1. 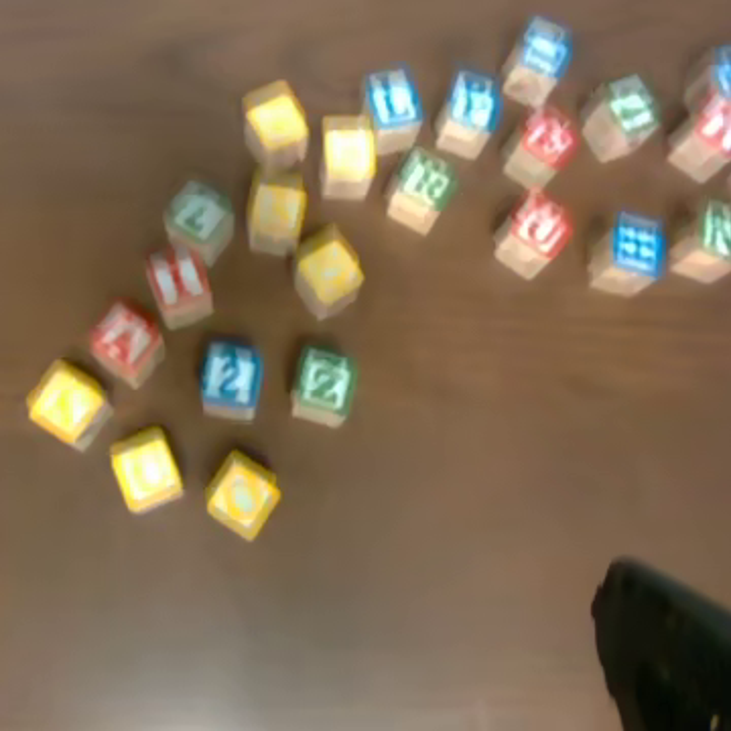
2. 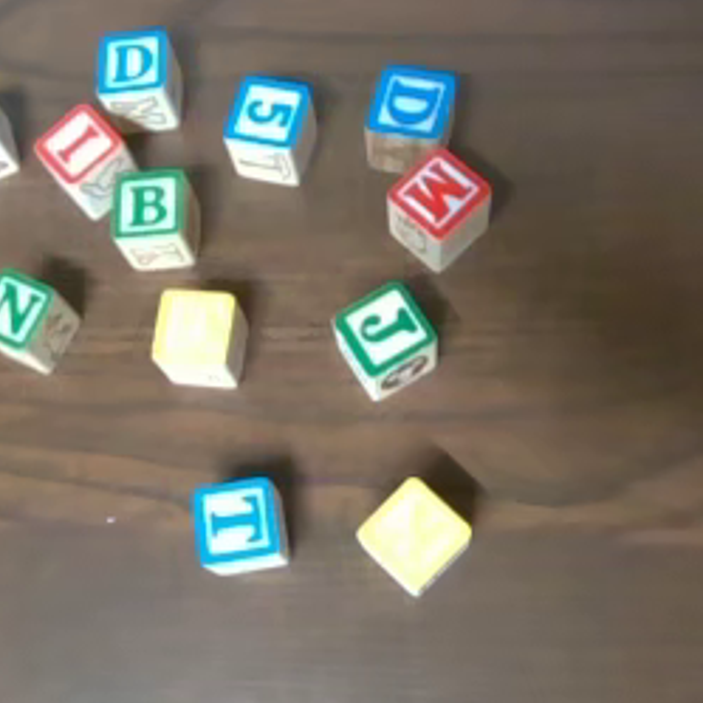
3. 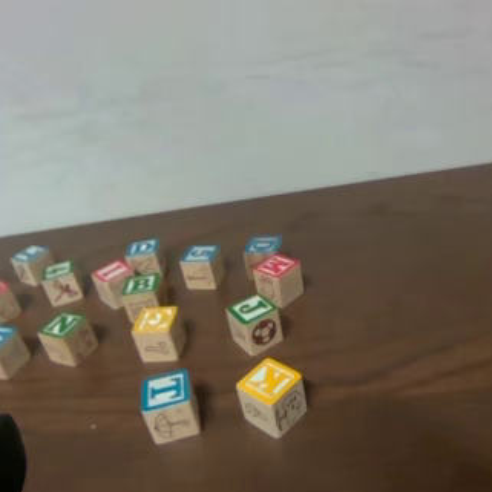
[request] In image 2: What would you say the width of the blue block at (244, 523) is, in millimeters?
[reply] 33 mm, roughly.
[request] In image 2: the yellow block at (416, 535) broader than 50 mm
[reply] No
